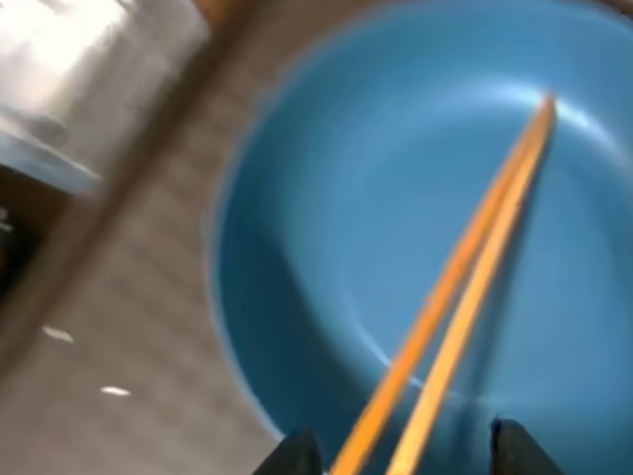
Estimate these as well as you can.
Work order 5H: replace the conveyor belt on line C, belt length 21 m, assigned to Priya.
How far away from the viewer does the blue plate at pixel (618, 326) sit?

Approx. 0.250 meters

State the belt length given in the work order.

The belt length is 21 m.

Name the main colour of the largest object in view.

Blue

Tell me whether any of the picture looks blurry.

Yes, it does.

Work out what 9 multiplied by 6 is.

9 multiplied by 6 is 54.

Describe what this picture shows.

Two slender orange-tan sticks, like chopsticks, lie across a round blue dish on a brownish-grey surface, with dark gripper tips at the bottom edge.

